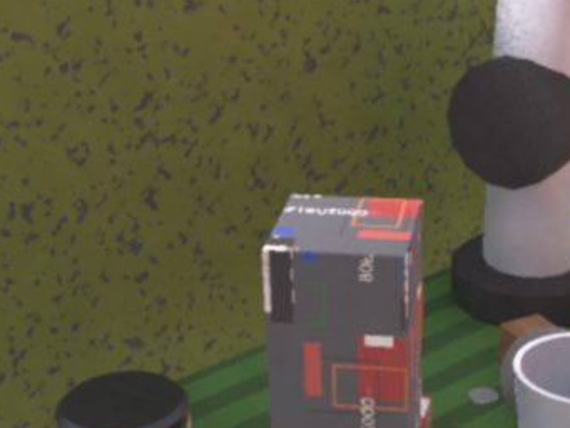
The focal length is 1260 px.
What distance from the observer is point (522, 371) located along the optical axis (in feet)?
2.256

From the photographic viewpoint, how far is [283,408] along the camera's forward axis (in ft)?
2.104

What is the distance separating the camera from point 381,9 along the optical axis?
101.7 centimetres

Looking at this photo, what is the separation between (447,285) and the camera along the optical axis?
1036mm

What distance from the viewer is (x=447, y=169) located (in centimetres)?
112.1

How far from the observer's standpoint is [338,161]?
103.2 centimetres
